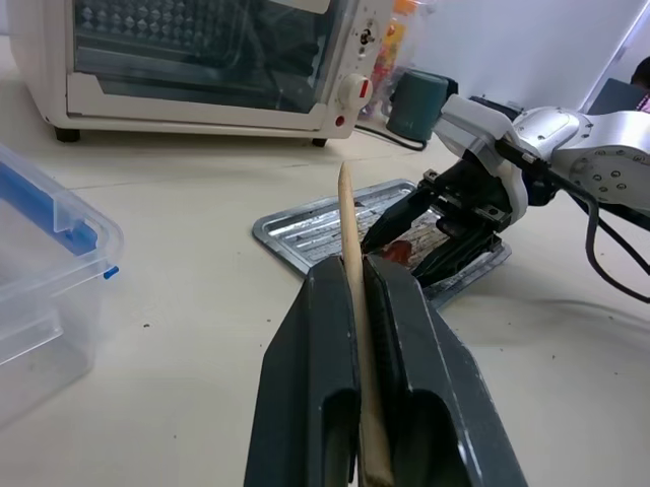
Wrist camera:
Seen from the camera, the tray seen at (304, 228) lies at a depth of 32.1cm.
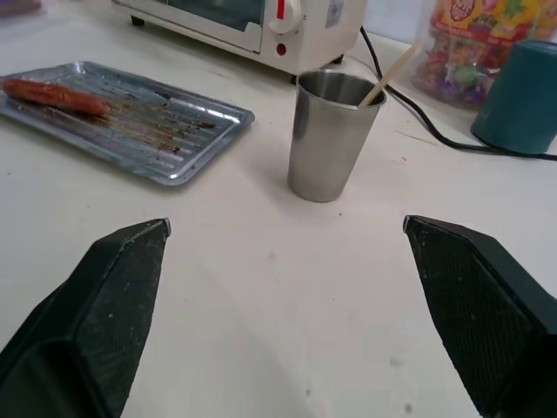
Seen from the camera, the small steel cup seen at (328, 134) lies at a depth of 23.6cm.
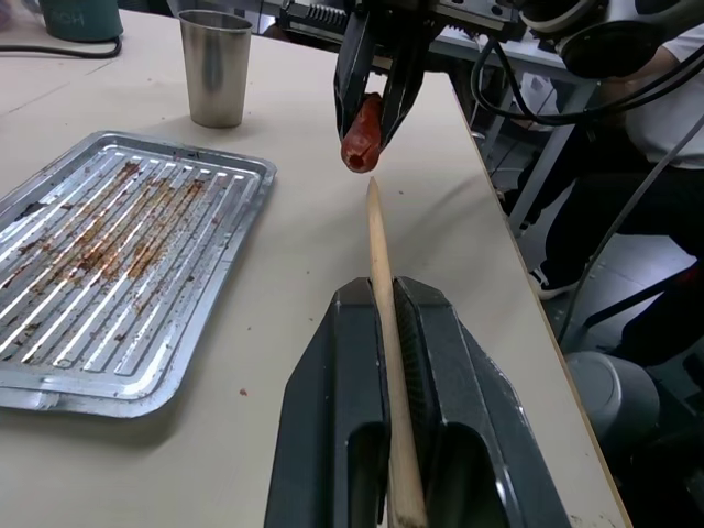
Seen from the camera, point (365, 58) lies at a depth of 20.1cm.
